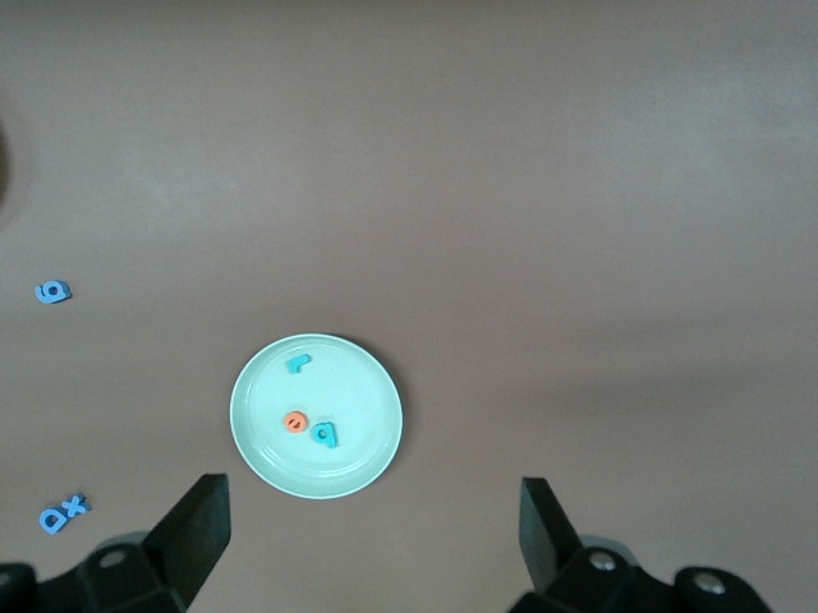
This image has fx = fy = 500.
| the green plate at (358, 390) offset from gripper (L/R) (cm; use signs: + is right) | -4.8 |
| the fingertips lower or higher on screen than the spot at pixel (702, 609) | higher |
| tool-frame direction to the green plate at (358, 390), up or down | down |
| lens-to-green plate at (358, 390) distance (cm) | 57.7 |
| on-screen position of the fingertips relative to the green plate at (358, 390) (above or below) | below |
